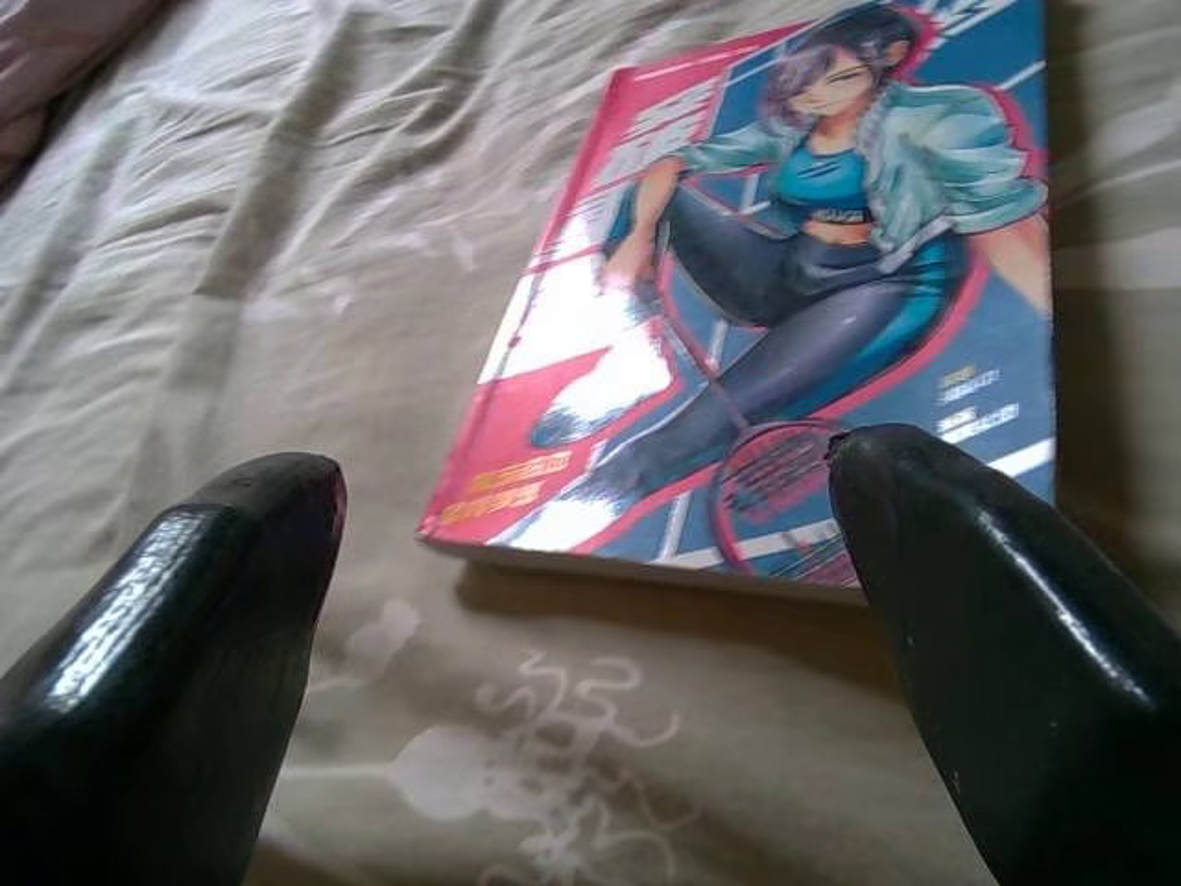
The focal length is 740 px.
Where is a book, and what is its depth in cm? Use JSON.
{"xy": [788, 253], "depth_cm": 19.0}
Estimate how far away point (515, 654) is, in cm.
17.5
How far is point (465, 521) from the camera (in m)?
0.19
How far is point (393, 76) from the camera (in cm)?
38.4
